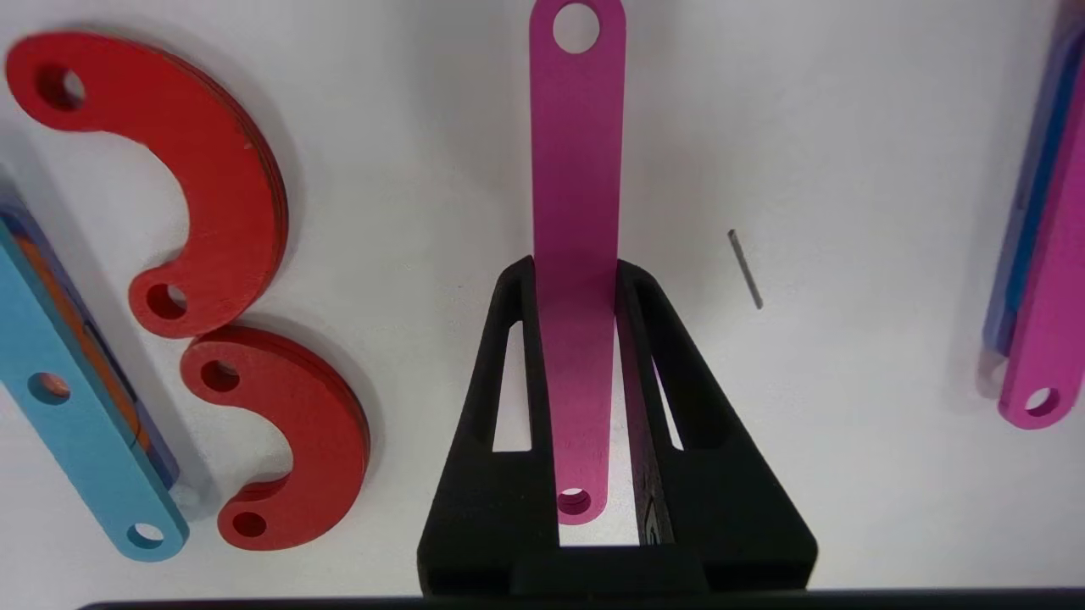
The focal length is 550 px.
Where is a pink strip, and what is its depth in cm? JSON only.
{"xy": [577, 211], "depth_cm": 11.4}
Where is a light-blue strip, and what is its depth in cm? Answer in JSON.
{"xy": [76, 398], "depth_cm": 13.8}
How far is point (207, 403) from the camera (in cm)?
15.4
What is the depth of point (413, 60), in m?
0.125
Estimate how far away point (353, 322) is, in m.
0.148
